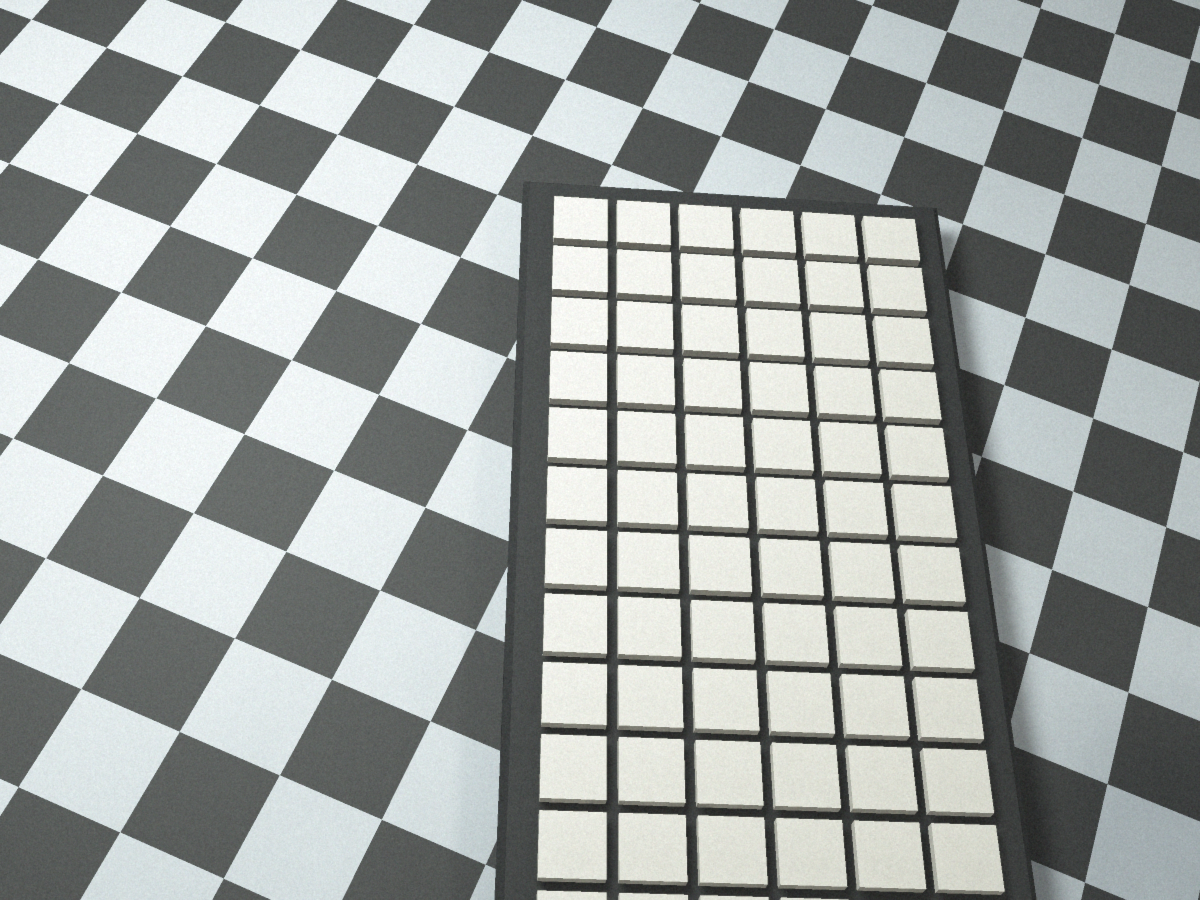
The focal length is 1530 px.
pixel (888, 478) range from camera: 42.4 centimeters
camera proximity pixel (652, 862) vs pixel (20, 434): pixel (652, 862)
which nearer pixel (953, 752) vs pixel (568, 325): pixel (953, 752)
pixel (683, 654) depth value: 39.0 centimeters
